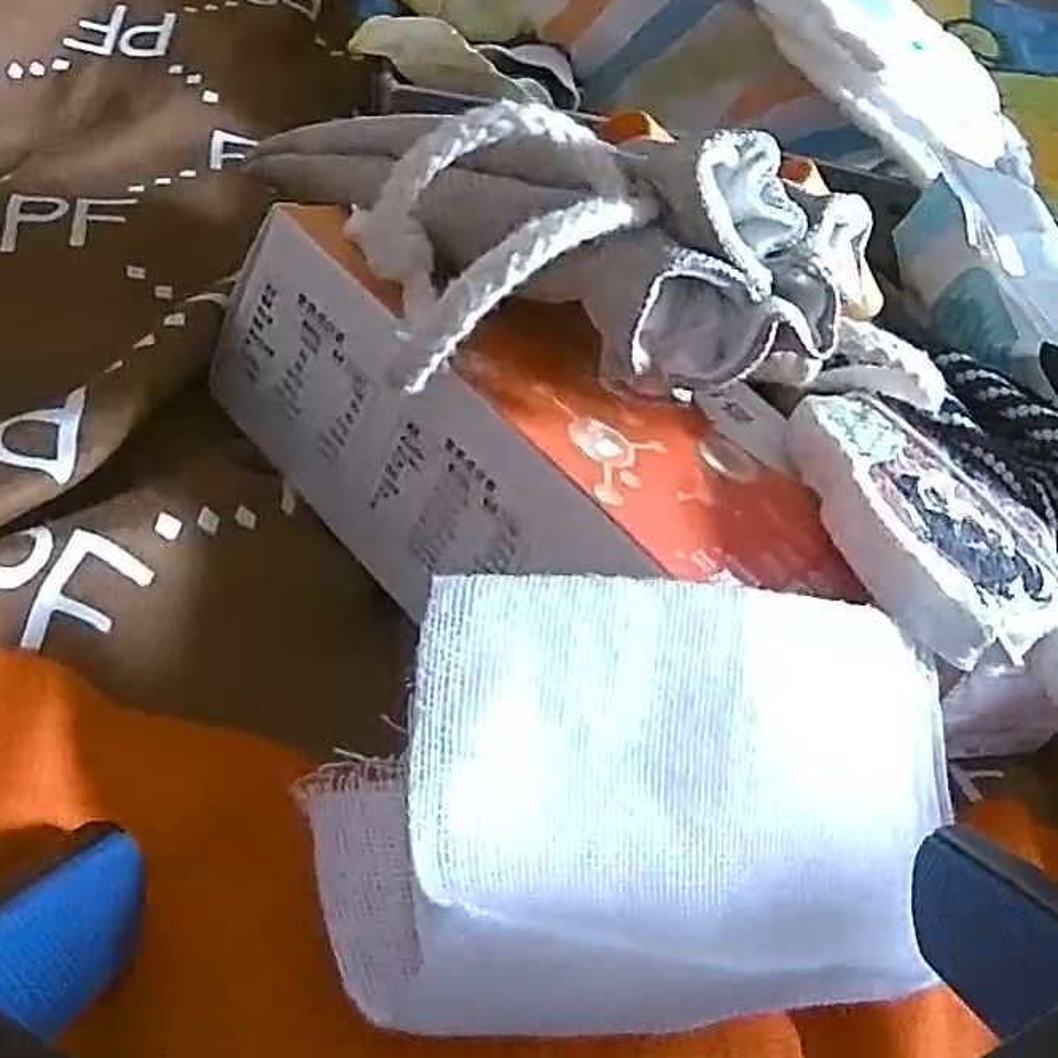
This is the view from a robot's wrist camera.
<question>For a loop over y counting up from 0 in top-left-origin pixel coordinates, which is reached first, the cartoon-print pouch @ column 929, row 521 or the grey drawstring pouch @ column 563, row 203?</question>
<answer>The grey drawstring pouch.</answer>
<question>If the camera had to face away from the cartoon-print pouch @ column 929, row 521, which way would it rotate, left or right?</question>
<answer>Left.</answer>
<question>In the camera image, which one lacks the other on its right side: the grey drawstring pouch @ column 563, row 203 or the cartoon-print pouch @ column 929, row 521?</question>
<answer>The cartoon-print pouch.</answer>
<question>If a gradient fades the image to black at its bottom edge, which of the cartoon-print pouch @ column 929, row 521 or the white gauze roll would be dimmed more?</question>
<answer>The white gauze roll.</answer>
<question>If you pan a magnifier downward starting at the photo's top edge, which of the white gauze roll or the grey drawstring pouch @ column 563, row 203 does it pass over first?</question>
<answer>The grey drawstring pouch.</answer>
